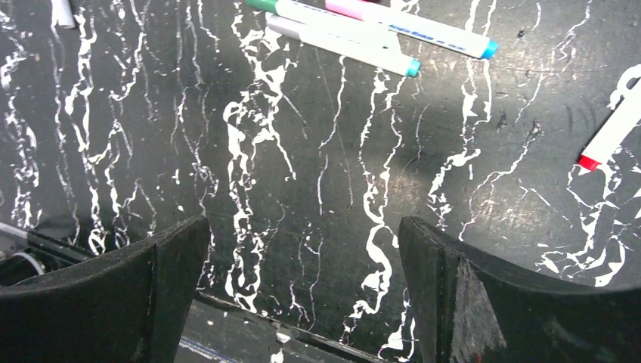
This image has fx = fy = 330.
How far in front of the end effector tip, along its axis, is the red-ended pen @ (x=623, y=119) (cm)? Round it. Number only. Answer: 7
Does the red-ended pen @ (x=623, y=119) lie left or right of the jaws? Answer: right
